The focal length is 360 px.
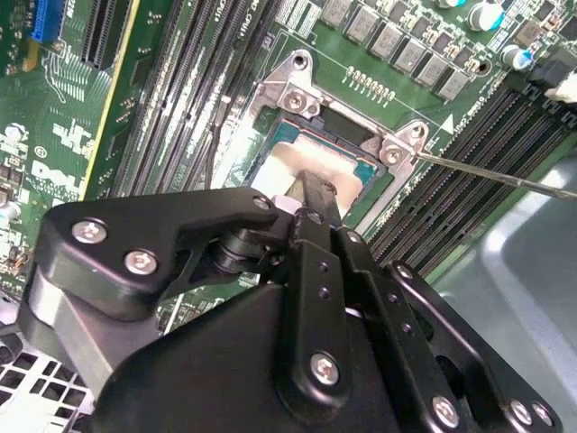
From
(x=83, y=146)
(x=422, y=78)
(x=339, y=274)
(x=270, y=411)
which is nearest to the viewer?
(x=270, y=411)

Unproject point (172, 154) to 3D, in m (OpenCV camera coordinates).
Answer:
(-0.050, -0.026, 0.155)

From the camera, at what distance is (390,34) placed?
123 millimetres

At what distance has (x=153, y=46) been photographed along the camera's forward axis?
126 millimetres

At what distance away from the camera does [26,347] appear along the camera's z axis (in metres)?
0.246

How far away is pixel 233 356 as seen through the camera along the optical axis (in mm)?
64

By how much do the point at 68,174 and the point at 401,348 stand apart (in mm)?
160

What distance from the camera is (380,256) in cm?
18.3

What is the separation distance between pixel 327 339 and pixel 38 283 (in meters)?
0.056

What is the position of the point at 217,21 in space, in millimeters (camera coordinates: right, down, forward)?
(-25, -70, 128)

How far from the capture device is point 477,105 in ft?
0.469

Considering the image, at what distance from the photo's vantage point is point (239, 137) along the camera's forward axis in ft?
0.495

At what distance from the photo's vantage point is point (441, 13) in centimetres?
12.6

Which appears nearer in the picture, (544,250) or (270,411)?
(270,411)

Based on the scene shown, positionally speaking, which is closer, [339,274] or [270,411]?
[270,411]

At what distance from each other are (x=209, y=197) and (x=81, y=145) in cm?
9.2

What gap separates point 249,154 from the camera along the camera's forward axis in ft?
0.507

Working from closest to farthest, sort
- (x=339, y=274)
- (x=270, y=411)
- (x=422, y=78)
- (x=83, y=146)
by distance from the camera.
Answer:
1. (x=270, y=411)
2. (x=339, y=274)
3. (x=422, y=78)
4. (x=83, y=146)

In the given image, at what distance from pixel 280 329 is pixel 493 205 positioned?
0.135 meters

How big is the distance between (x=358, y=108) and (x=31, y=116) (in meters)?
0.137

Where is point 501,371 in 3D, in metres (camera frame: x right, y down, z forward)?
(0.056, 0.041, 0.092)

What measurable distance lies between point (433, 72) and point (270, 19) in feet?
0.206

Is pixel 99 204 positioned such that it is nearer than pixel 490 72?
Yes
